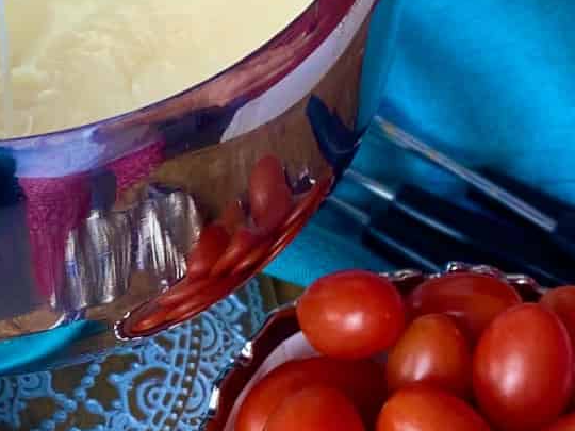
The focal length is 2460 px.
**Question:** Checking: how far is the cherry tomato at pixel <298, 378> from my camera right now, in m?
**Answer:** 0.472 m

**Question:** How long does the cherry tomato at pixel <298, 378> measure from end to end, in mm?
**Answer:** 30 mm

